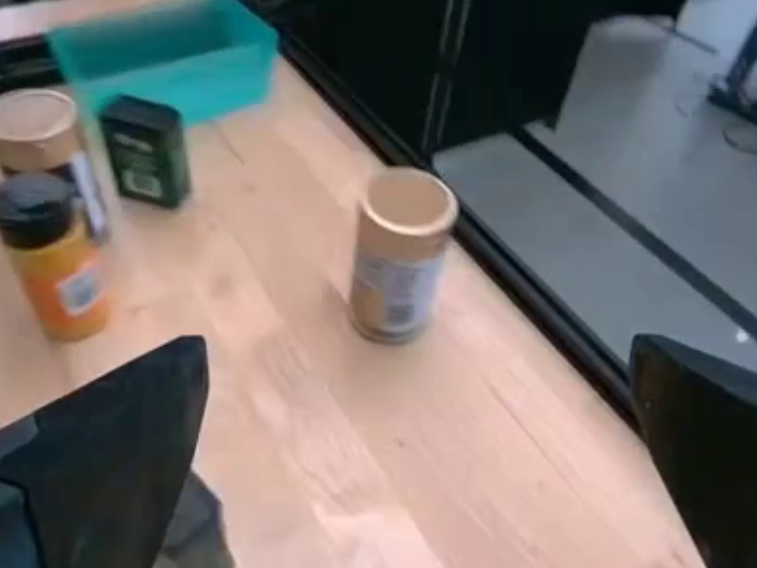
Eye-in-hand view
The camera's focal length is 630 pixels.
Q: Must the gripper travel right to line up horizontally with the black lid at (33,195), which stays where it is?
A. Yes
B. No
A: B. No
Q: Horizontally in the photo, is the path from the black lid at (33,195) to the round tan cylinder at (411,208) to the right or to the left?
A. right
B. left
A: A. right
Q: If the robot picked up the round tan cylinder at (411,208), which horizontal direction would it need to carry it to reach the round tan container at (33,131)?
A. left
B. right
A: A. left
